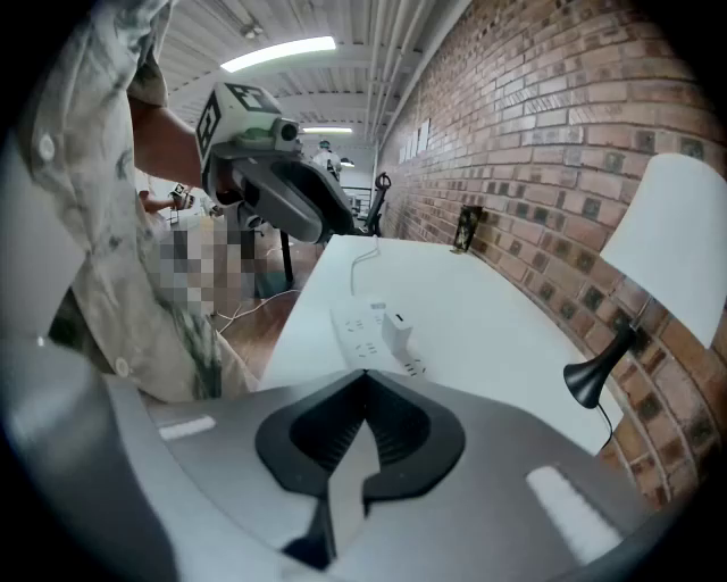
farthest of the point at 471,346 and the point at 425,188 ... the point at 425,188
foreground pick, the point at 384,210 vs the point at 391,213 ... the point at 391,213
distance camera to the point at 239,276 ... 6 ft
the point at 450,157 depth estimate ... 3 ft
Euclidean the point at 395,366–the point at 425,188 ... 5 ft
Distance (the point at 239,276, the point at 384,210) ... 9 ft
